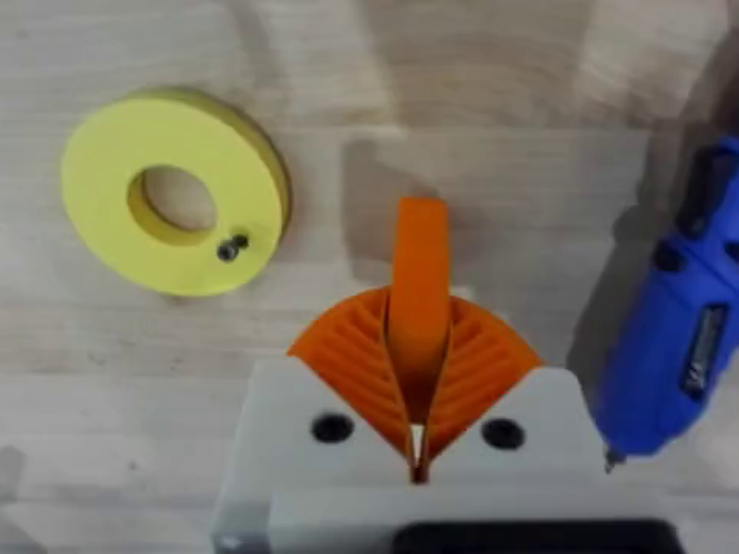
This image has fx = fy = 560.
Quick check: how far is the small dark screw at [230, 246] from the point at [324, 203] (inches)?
1.7 inches
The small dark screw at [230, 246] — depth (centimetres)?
22.7 centimetres
